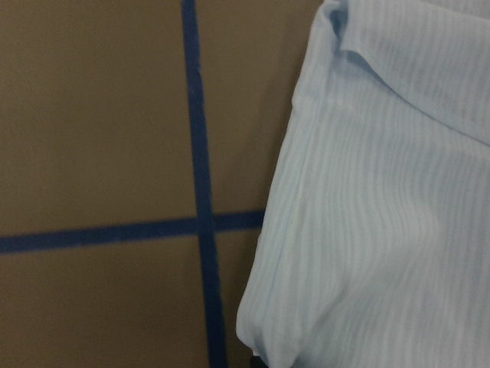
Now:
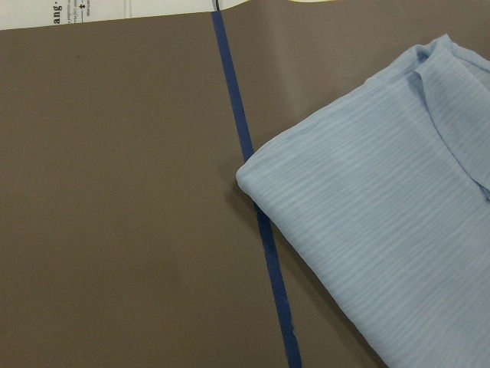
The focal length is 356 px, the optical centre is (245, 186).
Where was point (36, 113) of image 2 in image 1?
out of view
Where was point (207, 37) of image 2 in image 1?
out of view
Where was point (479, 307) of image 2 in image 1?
out of view
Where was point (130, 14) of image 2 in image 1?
out of view
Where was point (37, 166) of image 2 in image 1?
out of view
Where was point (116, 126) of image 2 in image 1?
out of view
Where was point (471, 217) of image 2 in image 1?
out of view
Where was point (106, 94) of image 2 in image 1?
out of view
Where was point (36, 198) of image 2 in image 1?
out of view
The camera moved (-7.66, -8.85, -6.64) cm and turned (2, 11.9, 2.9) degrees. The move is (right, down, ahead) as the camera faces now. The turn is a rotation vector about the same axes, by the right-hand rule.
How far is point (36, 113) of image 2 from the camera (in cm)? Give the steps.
Match in image 1: out of view, so can't triangulate
Depth by eye ≈ 30.3 cm
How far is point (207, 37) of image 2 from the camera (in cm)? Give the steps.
Match in image 1: out of view, so can't triangulate
Depth by eye ≈ 34.5 cm
